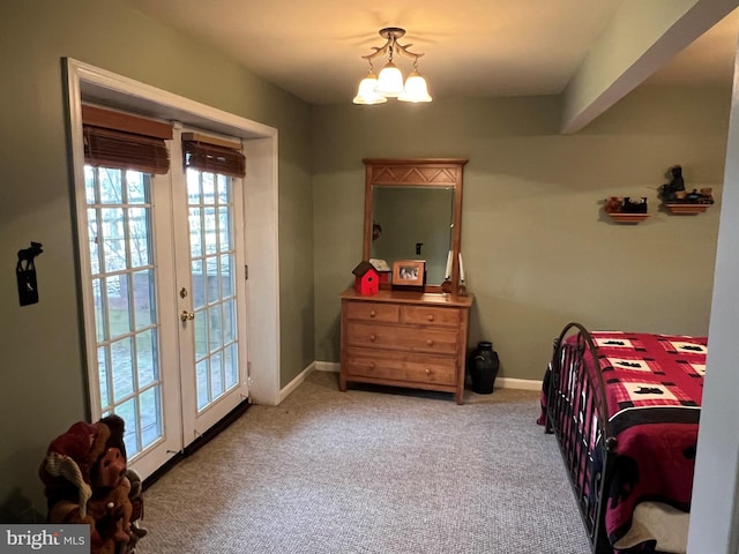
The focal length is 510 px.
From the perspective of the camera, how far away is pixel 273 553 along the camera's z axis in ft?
7.30

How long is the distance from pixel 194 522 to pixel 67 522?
801 millimetres

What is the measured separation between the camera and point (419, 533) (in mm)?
2363

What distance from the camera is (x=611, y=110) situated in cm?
382

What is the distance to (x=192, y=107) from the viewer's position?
264cm

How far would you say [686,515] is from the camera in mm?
1868

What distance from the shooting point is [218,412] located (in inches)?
136

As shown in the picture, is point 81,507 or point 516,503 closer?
point 81,507

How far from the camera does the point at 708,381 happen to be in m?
1.03

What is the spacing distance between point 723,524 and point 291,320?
11.2ft

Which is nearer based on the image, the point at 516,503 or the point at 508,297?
the point at 516,503

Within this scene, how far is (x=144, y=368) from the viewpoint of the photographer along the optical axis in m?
2.74

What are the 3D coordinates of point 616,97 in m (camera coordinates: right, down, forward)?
(1.26, -0.92, 2.60)

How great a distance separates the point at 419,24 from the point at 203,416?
259 cm

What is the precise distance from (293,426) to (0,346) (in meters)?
2.05

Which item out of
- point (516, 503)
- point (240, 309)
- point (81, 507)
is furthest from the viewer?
point (240, 309)

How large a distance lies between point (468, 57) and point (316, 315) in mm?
2543

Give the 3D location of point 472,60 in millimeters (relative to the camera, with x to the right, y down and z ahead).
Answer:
(607, -1271, 2990)

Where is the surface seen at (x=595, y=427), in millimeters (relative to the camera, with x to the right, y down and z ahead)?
(1011, 675, 2281)

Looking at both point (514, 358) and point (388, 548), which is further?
point (514, 358)

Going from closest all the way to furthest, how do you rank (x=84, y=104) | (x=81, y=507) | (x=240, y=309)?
1. (x=81, y=507)
2. (x=84, y=104)
3. (x=240, y=309)

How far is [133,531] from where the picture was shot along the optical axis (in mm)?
2045

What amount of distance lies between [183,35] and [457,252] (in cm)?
252
